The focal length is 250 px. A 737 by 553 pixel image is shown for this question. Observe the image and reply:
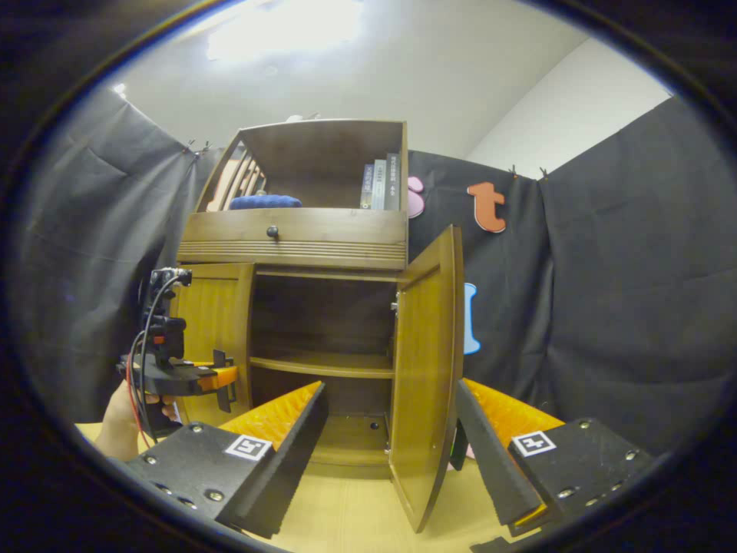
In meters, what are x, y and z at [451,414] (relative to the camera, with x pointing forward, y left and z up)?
(0.176, -0.070, -0.137)

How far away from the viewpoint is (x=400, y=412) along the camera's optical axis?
1.245 feet

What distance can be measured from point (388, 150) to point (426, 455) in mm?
978

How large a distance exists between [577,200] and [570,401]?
101.8cm

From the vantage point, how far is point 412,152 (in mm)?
1041

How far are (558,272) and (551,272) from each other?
0.040 m

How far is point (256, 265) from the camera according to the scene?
48.3 cm

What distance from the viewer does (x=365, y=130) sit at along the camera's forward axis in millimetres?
721

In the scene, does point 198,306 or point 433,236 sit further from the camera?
point 433,236

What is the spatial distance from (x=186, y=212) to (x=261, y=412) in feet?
3.825

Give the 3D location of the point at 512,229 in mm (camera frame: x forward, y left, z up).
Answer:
(985, -661, 254)

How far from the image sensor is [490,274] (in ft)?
3.043

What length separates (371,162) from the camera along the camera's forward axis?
0.890 metres

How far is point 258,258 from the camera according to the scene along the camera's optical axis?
0.483 meters

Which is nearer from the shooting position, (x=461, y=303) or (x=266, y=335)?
(x=461, y=303)

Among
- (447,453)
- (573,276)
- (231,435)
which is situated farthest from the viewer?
(573,276)

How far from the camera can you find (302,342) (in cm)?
84.1

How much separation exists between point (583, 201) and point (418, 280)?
3.506 ft

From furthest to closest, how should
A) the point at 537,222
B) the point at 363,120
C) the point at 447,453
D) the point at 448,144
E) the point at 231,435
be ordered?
the point at 448,144 > the point at 537,222 > the point at 363,120 > the point at 447,453 > the point at 231,435

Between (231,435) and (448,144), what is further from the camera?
(448,144)

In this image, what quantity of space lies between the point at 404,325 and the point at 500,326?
2.181 ft

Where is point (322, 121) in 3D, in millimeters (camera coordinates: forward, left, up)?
(684, 172, 601)

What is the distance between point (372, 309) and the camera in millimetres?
864
